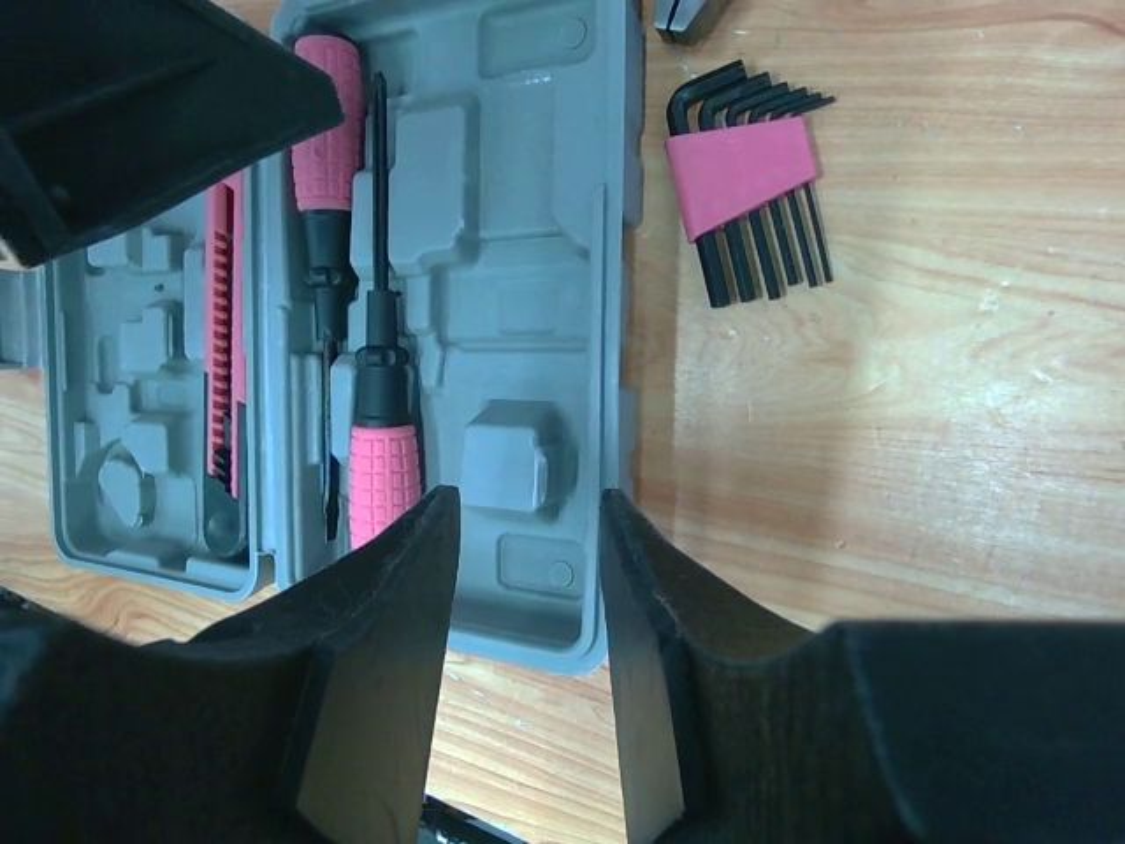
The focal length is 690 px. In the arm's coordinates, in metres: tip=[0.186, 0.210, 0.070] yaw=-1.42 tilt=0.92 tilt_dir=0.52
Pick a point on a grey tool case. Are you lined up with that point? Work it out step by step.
Grey tool case: at (517, 97)
Spot straight below the gripper: (616, 480)
Gap right in the picture ~ -0.027 m
Gap up in the picture ~ 0.111 m
Picture right, in the arm's axes = (cos(yaw), sin(yaw)) = (cos(-1.42), sin(-1.42)) = (0.150, -0.989)
Picture up, in the arm's axes = (-sin(yaw), cos(yaw)) = (0.989, 0.150)
Move = gap right * picture right + gap up * picture up = -0.027 * (0.150, -0.989) + 0.111 * (0.989, 0.150) = (0.106, 0.043) m
New position = tip + move = (0.186, 0.210) + (0.106, 0.043) = (0.292, 0.253) m
Length of the move = sqrt(0.106**2 + 0.043**2) = 0.114 m
Lined up (within 0.02 m)? 0.114 >= 0.02, so no
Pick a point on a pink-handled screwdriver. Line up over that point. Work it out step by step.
Pink-handled screwdriver: at (384, 473)
Spot straight below the gripper: (616, 480)
Gap right in the picture ~ -0.067 m
Gap up in the picture ~ 0.001 m
Picture right, in the arm's axes = (cos(yaw), sin(yaw)) = (cos(-1.42), sin(-1.42)) = (0.150, -0.989)
Picture up, in the arm's axes = (-sin(yaw), cos(yaw)) = (0.989, 0.150)
Move = gap right * picture right + gap up * picture up = -0.067 * (0.150, -0.989) + 0.001 * (0.989, 0.150) = (-0.009, 0.066) m
New position = tip + move = (0.186, 0.210) + (-0.009, 0.066) = (0.177, 0.276) m
Length of the move = sqrt((-0.009)**2 + 0.066**2) = 0.067 m
Lined up already (within 0.02 m)? 0.067 >= 0.02, so no
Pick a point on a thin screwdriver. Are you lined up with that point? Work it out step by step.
Thin screwdriver: at (326, 162)
Spot straight below the gripper: (616, 480)
Gap right in the picture ~ -0.088 m
Gap up in the picture ~ 0.097 m
Picture right, in the arm's axes = (cos(yaw), sin(yaw)) = (cos(-1.42), sin(-1.42)) = (0.150, -0.989)
Picture up, in the arm's axes = (-sin(yaw), cos(yaw)) = (0.989, 0.150)
Move = gap right * picture right + gap up * picture up = -0.088 * (0.150, -0.989) + 0.097 * (0.989, 0.150) = (0.083, 0.102) m
New position = tip + move = (0.186, 0.210) + (0.083, 0.102) = (0.269, 0.312) m
Length of the move = sqrt(0.083**2 + 0.102**2) = 0.132 m
Lined up (within 0.02 m)? 0.132 >= 0.02, so no
